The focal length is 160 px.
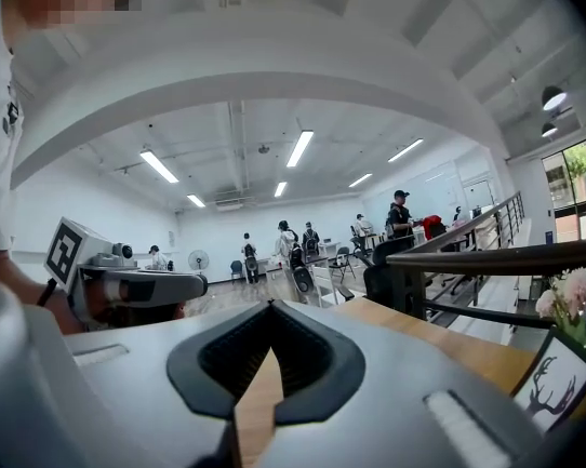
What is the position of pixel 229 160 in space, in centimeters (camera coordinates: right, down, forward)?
(-156.2, -183.7, 363.8)

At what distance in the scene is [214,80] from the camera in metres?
0.64

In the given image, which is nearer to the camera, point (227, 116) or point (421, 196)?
point (227, 116)

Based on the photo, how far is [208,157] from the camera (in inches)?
128.56

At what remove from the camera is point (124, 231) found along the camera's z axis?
8.882 feet

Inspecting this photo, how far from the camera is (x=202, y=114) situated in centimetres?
203.0

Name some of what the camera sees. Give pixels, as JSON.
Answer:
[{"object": "flowers", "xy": [583, 301]}]

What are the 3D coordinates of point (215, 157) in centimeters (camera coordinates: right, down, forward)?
(-181.7, -182.1, 335.7)

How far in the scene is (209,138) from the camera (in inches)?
105.42

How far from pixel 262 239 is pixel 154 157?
14.675 ft

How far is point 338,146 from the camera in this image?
434.2cm

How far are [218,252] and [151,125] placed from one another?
4.67 m

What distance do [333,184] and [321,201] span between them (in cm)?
91.4

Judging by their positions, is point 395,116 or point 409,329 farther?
point 395,116

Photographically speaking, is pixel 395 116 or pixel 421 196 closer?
pixel 395 116

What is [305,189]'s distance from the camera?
6.23m

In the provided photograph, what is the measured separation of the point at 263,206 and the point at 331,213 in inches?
105.55

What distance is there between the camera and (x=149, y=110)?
637mm
